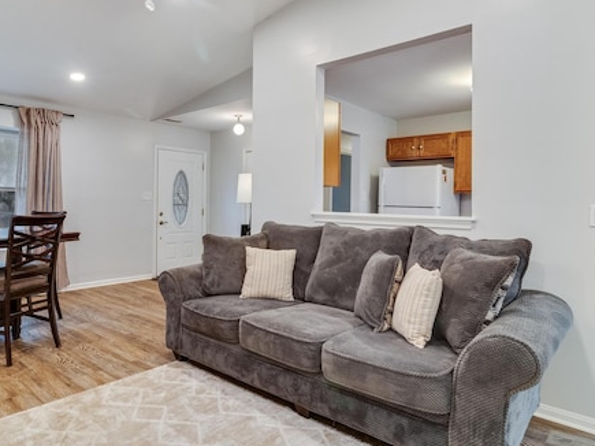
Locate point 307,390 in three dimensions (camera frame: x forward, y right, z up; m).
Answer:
(2.14, 0.04, -0.86)

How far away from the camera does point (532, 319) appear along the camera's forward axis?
1825mm

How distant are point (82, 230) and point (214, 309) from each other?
326cm

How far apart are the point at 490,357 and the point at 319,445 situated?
889 mm

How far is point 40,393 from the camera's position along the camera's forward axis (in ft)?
7.45

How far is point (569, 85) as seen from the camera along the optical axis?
7.42ft

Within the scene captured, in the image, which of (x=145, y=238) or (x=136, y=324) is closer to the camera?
(x=136, y=324)

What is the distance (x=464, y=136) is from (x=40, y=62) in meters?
4.67

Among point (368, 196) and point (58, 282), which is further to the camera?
point (368, 196)

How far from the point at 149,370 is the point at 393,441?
1.61m

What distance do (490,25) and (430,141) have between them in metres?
2.88

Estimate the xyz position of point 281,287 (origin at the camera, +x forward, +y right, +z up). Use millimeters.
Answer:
(2806, -124, -442)

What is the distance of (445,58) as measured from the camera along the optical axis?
11.8 feet

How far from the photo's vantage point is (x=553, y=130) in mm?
2314

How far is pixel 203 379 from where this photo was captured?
256 centimetres

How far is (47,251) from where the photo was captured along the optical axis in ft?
9.82

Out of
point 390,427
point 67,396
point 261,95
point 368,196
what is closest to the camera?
point 390,427

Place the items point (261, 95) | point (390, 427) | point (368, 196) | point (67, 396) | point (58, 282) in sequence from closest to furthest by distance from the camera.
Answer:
point (390, 427) → point (67, 396) → point (261, 95) → point (58, 282) → point (368, 196)

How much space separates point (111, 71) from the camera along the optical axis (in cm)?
406

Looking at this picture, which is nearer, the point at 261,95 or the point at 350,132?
the point at 261,95

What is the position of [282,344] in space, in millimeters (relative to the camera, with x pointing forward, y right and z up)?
(2153, -88, -630)

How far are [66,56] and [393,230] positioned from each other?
3381 mm

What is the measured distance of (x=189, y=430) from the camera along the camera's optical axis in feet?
6.54
